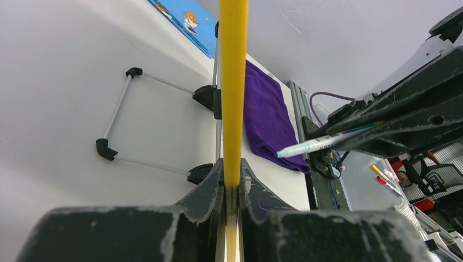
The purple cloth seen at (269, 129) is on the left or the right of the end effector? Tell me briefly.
Right, I think.
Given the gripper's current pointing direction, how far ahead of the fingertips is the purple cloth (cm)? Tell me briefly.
Approx. 21.2 centimeters.
